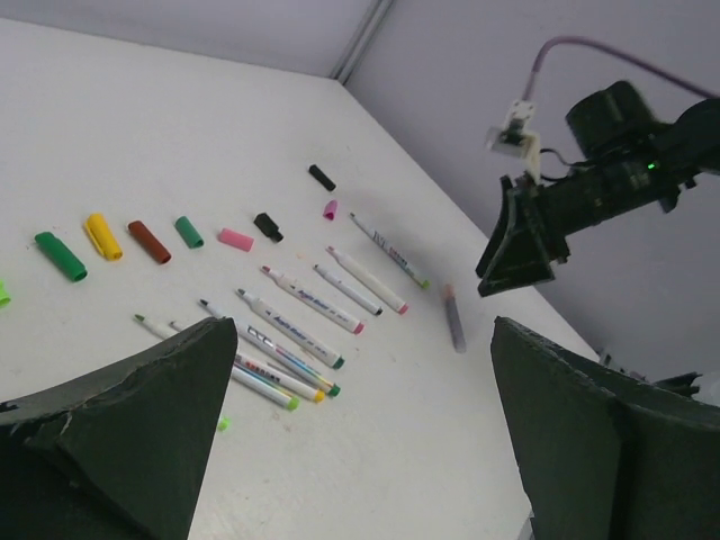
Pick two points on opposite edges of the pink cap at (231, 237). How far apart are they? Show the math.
Actual span ≈ 3.1 cm
Opposite edges: (219, 233), (251, 245)
Span in pixels = √((251 − 219)² + (245 − 233)²) = 34 px
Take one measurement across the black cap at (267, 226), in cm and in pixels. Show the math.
Actual span ≈ 3.3 cm
Opposite edges: (257, 215), (279, 240)
Span in pixels = √((279 − 257)² + (240 − 215)²) = 33 px
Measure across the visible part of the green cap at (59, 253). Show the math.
Actual span ≈ 4.5 cm
Opposite edges: (39, 234), (84, 278)
Span in pixels = √((84 − 39)² + (278 − 234)²) = 63 px
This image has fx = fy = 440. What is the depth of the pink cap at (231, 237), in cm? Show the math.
Depth = focal length × actual span ÷ span in pixels = 440 × 3.1 ÷ 34 = 40.1 cm
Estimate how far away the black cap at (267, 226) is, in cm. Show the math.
Depth = focal length × actual span ÷ span in pixels = 440 × 3.3 ÷ 33 = 44.0 cm
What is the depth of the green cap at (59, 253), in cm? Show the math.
Depth = focal length × actual span ÷ span in pixels = 440 × 4.5 ÷ 63 = 31.4 cm
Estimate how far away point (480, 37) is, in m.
0.74
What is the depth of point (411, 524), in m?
0.33
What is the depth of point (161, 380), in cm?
9.7
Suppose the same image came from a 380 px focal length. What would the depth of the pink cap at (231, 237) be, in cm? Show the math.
Depth = focal length × actual span ÷ span in pixels = 380 × 3.1 ÷ 34 = 34.6 cm
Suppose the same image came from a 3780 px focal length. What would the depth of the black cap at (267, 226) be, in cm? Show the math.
Depth = focal length × actual span ÷ span in pixels = 3780 × 3.3 ÷ 33 = 378.0 cm
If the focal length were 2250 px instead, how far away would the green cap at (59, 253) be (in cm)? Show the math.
Depth = focal length × actual span ÷ span in pixels = 2250 × 4.5 ÷ 63 = 160.7 cm
